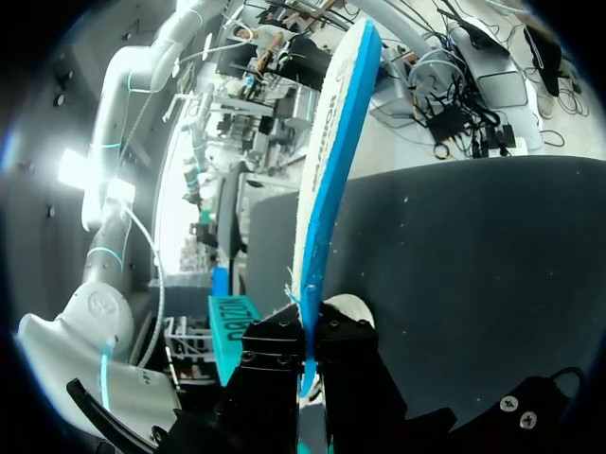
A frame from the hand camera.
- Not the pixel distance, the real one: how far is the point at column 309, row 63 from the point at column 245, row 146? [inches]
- 87 inches.
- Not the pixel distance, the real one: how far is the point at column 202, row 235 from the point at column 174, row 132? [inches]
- 117 inches.
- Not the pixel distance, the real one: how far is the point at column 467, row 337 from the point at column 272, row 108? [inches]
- 92 inches.
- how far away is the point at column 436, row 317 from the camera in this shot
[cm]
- 15 centimetres.
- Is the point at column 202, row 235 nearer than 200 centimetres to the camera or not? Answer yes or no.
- No.
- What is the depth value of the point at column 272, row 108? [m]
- 1.86 metres.
